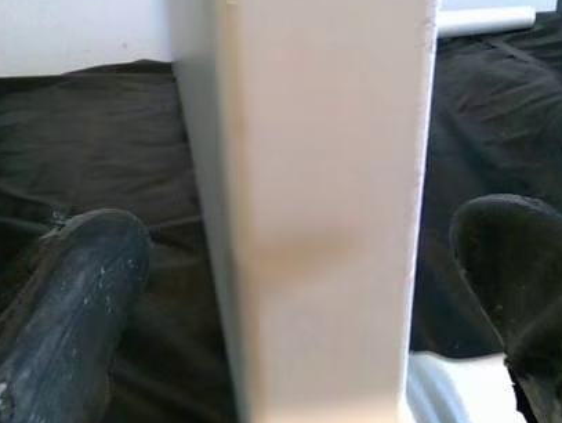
The photo places pixel (495,112) at a depth of 43 cm.
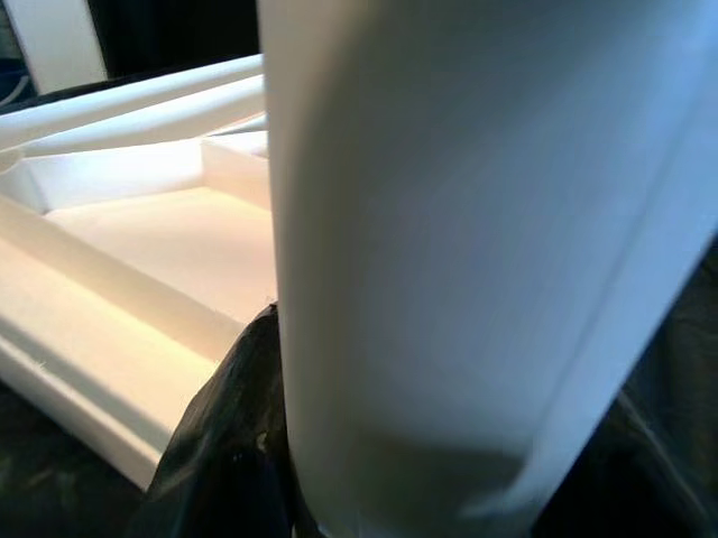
The photo places pixel (592,83) at a depth of 4 cm.
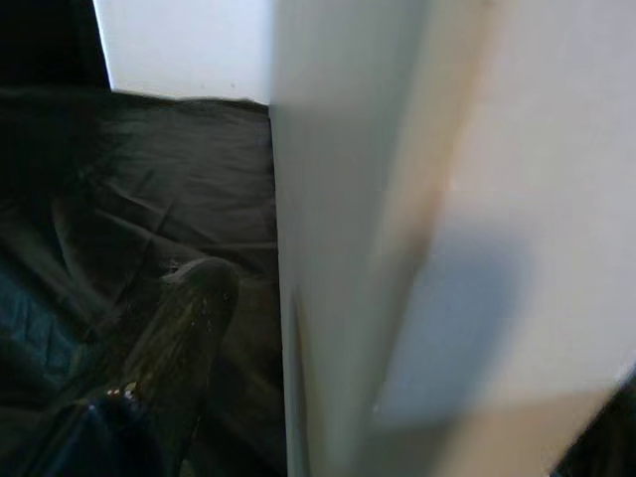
The photo places pixel (75,313) at a depth of 19 cm.
